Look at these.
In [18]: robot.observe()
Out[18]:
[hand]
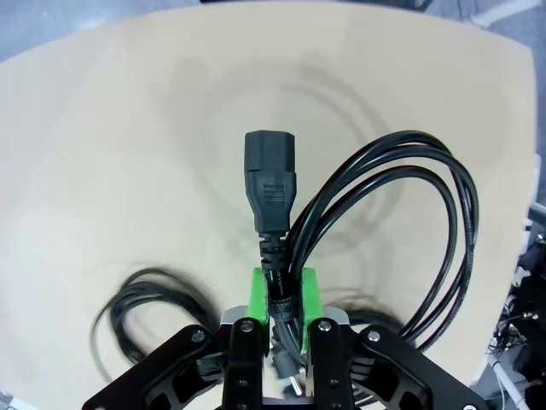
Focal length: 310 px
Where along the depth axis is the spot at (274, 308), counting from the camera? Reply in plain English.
It's about 0.135 metres away.

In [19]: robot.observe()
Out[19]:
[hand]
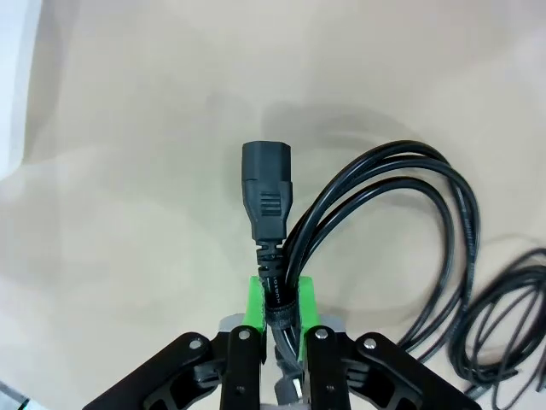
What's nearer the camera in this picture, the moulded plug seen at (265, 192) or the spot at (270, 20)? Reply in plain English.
Pretty sure it's the moulded plug seen at (265, 192).

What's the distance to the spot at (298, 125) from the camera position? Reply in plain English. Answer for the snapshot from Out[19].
0.169 metres.

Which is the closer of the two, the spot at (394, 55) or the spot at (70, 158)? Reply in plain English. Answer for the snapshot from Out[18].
The closer one is the spot at (394, 55).

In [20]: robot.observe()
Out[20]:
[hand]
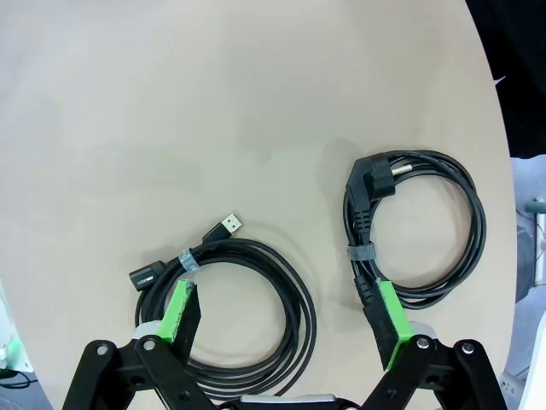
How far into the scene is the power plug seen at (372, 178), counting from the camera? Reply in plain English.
About 0.228 metres.

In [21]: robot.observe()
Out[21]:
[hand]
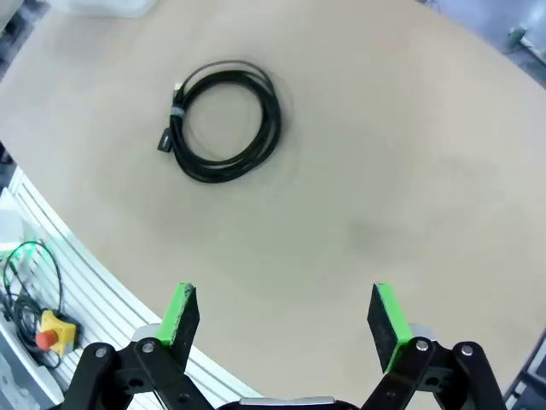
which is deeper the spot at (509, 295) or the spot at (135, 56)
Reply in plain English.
The spot at (135, 56) is farther.

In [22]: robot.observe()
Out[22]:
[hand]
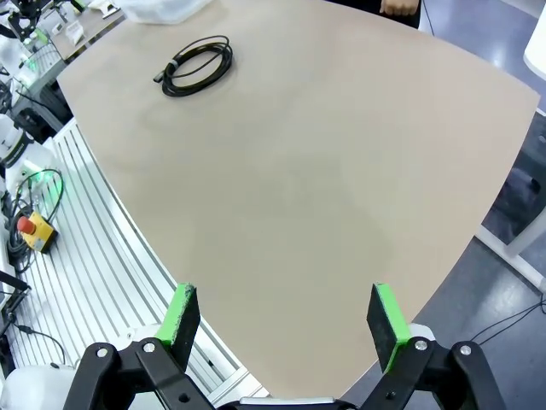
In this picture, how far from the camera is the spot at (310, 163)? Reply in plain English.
Looks like 0.387 metres.

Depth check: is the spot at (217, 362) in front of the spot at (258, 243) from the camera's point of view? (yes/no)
No

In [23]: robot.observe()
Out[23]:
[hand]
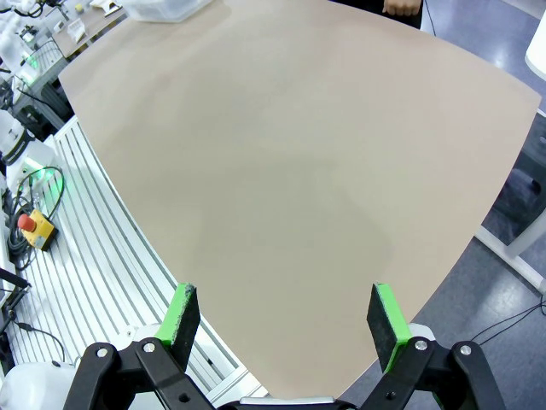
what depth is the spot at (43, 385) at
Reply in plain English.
About 0.212 metres.

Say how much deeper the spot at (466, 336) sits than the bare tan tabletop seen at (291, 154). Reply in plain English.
The spot at (466, 336) is 0.540 metres farther back.

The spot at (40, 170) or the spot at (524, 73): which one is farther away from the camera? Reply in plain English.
Farther: the spot at (524, 73)

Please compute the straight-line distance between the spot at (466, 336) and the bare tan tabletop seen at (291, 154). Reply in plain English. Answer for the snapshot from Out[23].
Best guess: 1.041 metres.

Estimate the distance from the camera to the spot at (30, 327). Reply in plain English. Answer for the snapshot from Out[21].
Depth: 0.570 metres.

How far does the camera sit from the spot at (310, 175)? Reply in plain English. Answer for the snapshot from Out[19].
About 0.178 metres.

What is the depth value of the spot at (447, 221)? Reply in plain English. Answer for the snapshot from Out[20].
Approximately 0.274 metres.

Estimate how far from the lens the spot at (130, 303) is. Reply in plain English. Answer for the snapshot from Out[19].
The camera is 0.216 metres from the spot at (130, 303).

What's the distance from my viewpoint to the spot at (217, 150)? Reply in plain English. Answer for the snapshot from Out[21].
About 0.384 metres from the camera.

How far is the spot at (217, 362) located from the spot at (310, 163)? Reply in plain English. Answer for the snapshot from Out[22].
Best guess: 0.332 metres.

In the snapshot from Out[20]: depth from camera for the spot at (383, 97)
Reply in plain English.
Depth: 0.262 metres.

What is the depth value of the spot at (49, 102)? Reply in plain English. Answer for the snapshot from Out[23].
I'd estimate 1.690 metres.

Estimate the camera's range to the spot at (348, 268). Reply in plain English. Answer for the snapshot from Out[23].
That's 0.315 metres.

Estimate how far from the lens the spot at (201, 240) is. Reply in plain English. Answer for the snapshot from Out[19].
Depth: 0.195 metres.

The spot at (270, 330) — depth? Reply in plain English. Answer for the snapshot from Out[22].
The spot at (270, 330) sits about 0.304 metres away.

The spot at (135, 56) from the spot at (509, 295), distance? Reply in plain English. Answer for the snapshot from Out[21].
Close to 0.657 metres.

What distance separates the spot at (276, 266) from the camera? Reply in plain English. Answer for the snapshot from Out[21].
It's about 0.360 metres away.

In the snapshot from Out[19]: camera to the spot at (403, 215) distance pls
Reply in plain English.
Somewhere near 0.184 metres.

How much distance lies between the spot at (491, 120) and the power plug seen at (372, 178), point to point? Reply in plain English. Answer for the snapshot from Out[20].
About 0.188 metres apart.

